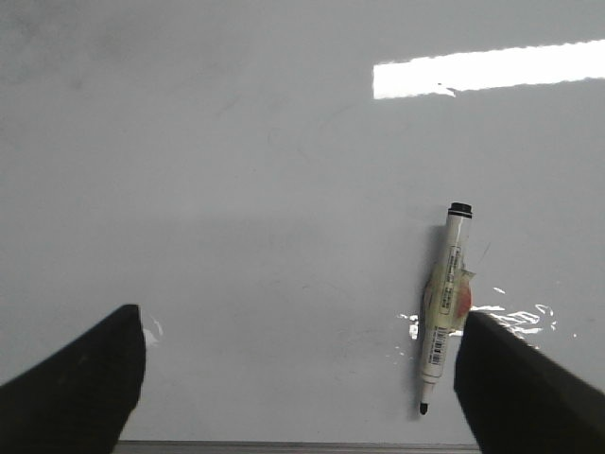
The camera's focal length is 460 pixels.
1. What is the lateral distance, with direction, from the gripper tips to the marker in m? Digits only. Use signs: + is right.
+0.094
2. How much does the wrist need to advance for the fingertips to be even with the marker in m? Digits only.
0.160
